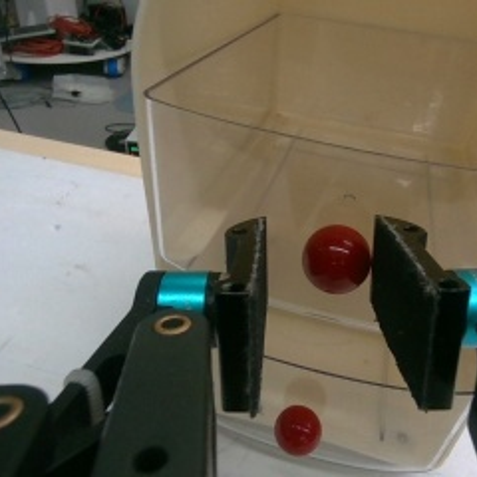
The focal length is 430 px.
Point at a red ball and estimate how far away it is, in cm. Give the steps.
Pixel: (299, 432)
Edge pixels: (275, 430), (320, 430)
Apparent size = 320 - 275 = 45 px
Actual size ≈ 1.6 cm
Depth = focal length × actual size / apparent size = 430 × 1.6 / 45 = 15.3 cm
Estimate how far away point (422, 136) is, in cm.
27.3
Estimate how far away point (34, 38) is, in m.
2.37
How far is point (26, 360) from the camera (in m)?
0.23
